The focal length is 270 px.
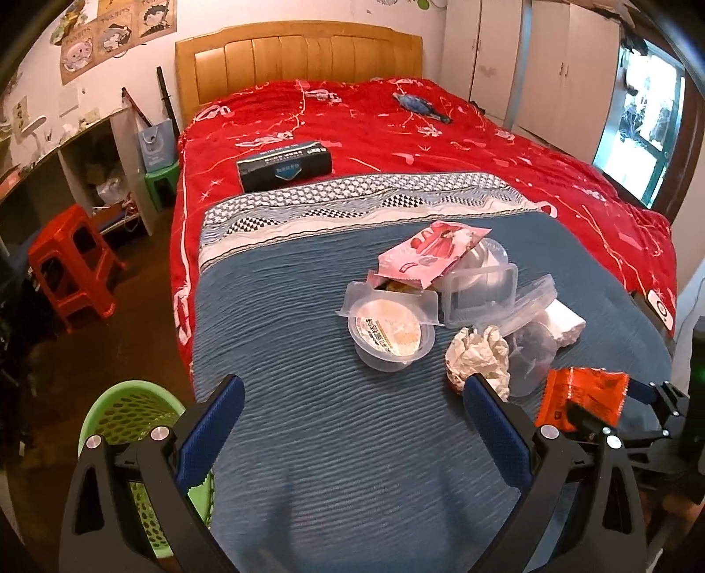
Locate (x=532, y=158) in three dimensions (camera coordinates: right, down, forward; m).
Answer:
(0.720, -0.561, 0.794)

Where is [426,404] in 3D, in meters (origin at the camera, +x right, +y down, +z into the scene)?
(0.059, 0.083, 0.198)

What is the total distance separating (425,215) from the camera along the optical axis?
39.9cm

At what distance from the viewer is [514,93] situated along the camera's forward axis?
4.117 feet

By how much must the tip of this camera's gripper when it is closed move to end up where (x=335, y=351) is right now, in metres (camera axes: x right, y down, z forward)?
(-0.014, 0.009, 0.099)

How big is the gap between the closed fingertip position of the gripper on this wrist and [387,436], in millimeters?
85

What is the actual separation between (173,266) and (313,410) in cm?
36.9

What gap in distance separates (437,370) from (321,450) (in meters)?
0.117

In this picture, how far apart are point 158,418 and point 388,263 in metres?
0.482

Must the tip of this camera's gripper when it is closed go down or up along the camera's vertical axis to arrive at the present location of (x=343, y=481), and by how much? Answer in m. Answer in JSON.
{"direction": "down", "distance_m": 0.089}

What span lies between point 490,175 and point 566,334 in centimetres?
50.7

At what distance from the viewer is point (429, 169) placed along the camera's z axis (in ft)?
1.785

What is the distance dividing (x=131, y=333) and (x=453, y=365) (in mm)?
1129

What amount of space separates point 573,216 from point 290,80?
4.816 feet

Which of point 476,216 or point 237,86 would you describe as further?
point 237,86

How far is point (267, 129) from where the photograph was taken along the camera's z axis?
0.772 meters

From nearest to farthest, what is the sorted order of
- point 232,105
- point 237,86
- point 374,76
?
point 232,105, point 237,86, point 374,76

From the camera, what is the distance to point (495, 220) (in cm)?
41.4

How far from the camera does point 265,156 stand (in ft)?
1.448

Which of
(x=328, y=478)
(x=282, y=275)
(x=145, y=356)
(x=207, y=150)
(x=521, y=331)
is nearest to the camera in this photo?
(x=328, y=478)

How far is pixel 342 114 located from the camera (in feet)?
3.087

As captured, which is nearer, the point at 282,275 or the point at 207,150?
the point at 282,275

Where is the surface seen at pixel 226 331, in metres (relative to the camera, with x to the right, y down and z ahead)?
(-0.124, 0.032, 0.248)

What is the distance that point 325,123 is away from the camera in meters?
0.783

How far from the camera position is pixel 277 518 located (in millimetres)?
134

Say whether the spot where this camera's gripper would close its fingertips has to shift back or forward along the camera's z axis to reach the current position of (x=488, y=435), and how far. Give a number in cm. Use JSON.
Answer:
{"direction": "back", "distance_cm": 5.0}

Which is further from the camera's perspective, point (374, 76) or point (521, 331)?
point (374, 76)
